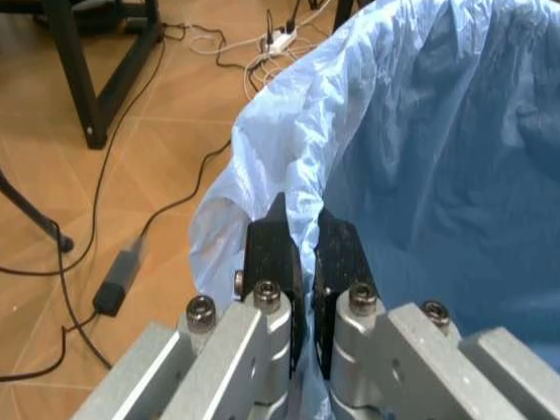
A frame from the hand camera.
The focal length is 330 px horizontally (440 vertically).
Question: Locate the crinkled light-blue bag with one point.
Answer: [452, 150]

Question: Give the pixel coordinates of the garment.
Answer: I don't see any garment in this image.

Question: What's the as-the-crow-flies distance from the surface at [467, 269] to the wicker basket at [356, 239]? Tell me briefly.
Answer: There isn't a wicker basket in this view.

